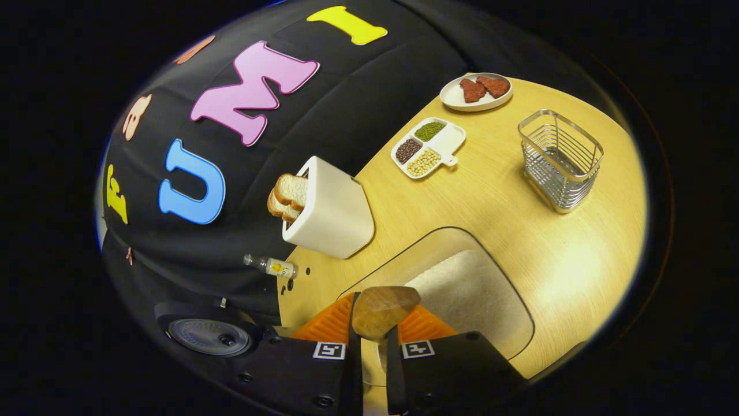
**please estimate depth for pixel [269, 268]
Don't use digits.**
Fifty centimetres.

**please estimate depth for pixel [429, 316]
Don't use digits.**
Nine centimetres.

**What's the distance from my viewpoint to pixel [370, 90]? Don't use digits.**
Forty-eight centimetres.

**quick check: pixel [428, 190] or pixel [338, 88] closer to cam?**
Pixel [428, 190].

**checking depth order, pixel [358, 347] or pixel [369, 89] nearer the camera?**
Pixel [358, 347].

